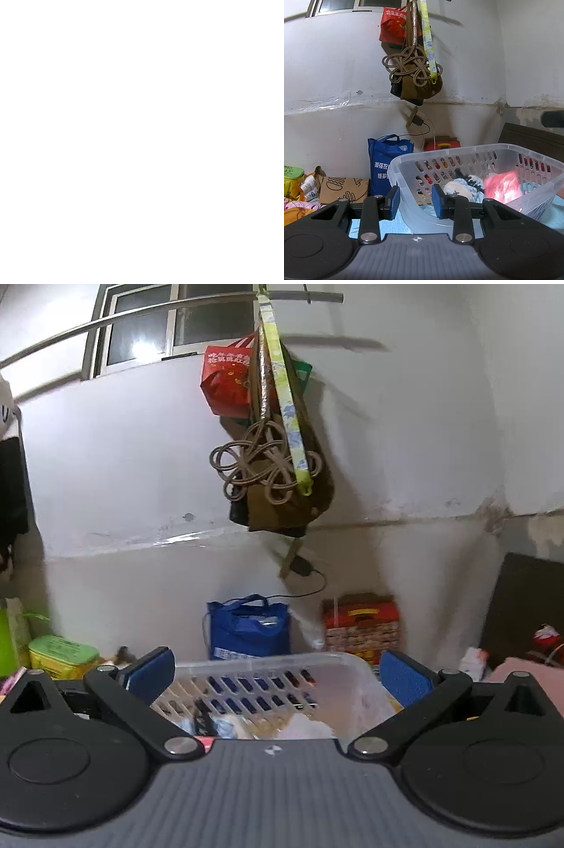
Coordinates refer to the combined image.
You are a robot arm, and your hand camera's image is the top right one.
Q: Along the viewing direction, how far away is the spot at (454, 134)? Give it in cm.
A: In this image, the depth of the spot at (454, 134) is roughly 116.3 centimeters.
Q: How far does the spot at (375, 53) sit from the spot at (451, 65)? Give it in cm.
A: The estimated distance from the spot at (375, 53) to the spot at (451, 65) is 53.2 centimeters.
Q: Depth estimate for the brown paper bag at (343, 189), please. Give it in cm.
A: The distance from the camera to the brown paper bag at (343, 189) is 83.3 centimeters.
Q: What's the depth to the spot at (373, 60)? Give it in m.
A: The spot at (373, 60) lies at roughly 0.861 meters from the camera.
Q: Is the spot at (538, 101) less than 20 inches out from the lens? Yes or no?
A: no
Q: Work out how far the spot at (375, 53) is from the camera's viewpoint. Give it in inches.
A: From the viewpoint of this photo, the spot at (375, 53) is 33.6 inches away.
